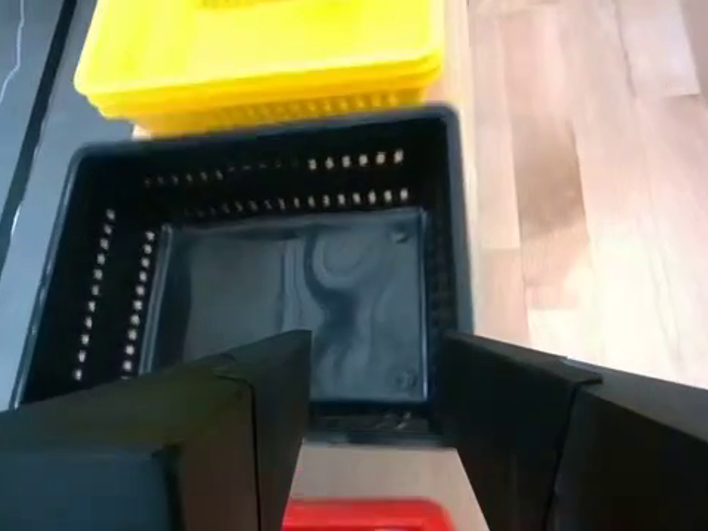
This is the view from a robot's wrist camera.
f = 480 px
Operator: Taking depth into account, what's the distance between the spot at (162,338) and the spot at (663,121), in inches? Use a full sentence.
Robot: Taking depth into account, the spot at (162,338) and the spot at (663,121) are 16.4 in apart.
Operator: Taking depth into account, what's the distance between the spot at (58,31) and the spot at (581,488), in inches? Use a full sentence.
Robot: Taking depth into account, the spot at (58,31) and the spot at (581,488) are 82.7 in apart.
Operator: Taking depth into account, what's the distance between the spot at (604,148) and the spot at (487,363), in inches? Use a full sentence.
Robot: Taking depth into account, the spot at (604,148) and the spot at (487,363) are 14.0 in apart.
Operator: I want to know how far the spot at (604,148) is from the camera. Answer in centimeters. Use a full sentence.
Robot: The spot at (604,148) lies at roughly 37.8 cm from the camera.
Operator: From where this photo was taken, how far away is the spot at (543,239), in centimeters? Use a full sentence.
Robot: The spot at (543,239) sits 36.0 cm from the camera.
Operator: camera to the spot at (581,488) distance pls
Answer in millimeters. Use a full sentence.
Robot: From the lens, the spot at (581,488) is about 61 mm away.
